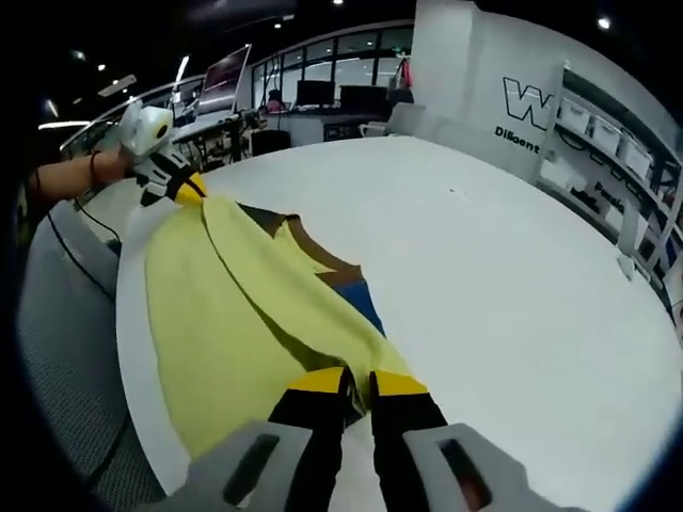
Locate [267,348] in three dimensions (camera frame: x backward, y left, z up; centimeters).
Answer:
(-14.0, 6.0, -5.7)

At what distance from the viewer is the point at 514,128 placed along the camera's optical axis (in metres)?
1.595

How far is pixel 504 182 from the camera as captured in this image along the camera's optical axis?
58.5 centimetres

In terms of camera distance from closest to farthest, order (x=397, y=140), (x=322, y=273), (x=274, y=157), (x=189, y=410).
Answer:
(x=189, y=410) < (x=322, y=273) < (x=274, y=157) < (x=397, y=140)

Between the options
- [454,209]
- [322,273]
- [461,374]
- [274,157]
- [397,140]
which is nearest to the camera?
[461,374]

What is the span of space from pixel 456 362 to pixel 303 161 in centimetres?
52.2

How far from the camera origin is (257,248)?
21.5 cm

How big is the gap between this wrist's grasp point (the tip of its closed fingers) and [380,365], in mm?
8

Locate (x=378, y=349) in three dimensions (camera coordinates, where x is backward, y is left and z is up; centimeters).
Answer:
(-12.8, -1.4, -4.9)

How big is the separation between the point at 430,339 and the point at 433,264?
98 millimetres

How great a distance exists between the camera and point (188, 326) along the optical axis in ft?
0.471

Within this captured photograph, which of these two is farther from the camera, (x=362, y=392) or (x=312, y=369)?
(x=312, y=369)

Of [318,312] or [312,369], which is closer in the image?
[312,369]

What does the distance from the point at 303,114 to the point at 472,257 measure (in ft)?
7.669

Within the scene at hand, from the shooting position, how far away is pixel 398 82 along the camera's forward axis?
6.075ft

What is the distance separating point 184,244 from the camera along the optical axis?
22.4 centimetres

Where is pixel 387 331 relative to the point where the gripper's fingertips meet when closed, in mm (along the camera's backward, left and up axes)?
(-47, -15, 4)

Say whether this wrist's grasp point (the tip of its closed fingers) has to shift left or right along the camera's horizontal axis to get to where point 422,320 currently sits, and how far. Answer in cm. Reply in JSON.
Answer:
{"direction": "right", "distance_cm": 4.6}

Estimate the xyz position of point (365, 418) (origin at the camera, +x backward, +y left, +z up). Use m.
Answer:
(-0.119, -0.007, -0.096)

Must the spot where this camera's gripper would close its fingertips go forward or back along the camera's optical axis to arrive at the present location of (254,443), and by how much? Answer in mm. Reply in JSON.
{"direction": "back", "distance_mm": 81}

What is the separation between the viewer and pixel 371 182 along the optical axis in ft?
1.332

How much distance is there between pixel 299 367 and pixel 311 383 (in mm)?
48

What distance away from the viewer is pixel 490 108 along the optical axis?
1650mm

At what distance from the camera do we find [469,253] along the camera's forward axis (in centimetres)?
26.4

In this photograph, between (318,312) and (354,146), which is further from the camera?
(354,146)

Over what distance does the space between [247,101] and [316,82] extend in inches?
136.22

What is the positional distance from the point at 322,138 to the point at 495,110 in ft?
6.221
